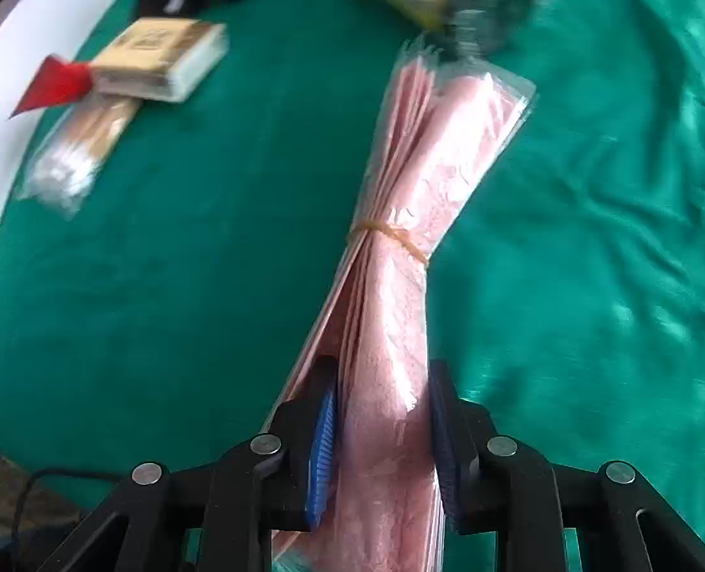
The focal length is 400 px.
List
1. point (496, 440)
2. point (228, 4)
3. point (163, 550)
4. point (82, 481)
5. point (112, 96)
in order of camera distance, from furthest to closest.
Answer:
point (228, 4) > point (112, 96) > point (82, 481) > point (496, 440) > point (163, 550)

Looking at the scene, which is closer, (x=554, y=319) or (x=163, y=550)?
(x=163, y=550)

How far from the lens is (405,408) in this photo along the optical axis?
0.094 metres

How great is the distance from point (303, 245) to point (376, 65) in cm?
9.6

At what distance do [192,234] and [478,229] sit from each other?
0.390 feet

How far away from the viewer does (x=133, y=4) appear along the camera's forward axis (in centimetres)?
27.4

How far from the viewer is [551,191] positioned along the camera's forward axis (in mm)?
132

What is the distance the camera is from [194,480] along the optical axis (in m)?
0.070

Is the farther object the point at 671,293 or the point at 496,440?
the point at 671,293

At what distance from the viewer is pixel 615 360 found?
0.362 feet

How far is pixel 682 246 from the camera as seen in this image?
0.112m

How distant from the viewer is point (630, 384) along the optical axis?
4.20 inches

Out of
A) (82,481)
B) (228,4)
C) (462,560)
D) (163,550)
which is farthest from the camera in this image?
(228,4)

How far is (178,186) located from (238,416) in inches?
4.36

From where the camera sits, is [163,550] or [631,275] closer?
[163,550]

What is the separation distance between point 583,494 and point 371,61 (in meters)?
0.190

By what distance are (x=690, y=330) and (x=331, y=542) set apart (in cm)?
13.7

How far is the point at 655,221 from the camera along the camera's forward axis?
118mm

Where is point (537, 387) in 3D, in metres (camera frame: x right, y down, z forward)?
(0.059, 0.033, 0.115)

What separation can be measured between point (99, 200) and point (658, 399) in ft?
0.911

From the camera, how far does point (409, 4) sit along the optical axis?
148 mm

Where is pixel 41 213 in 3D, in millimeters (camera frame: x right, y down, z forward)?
(-212, -45, 204)

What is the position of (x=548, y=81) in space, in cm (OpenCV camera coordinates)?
(8.7, -9.2, 14.5)
